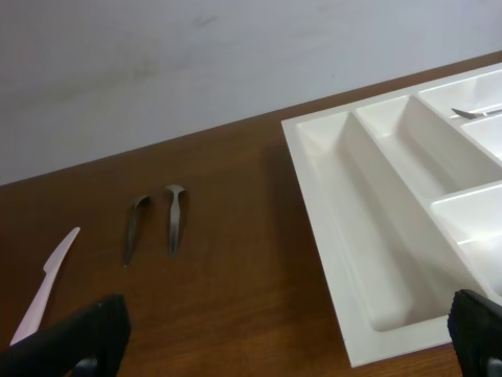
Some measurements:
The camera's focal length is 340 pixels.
closer to TCP (the thin metal utensil at (142, 199)/the pale pink knife): The pale pink knife
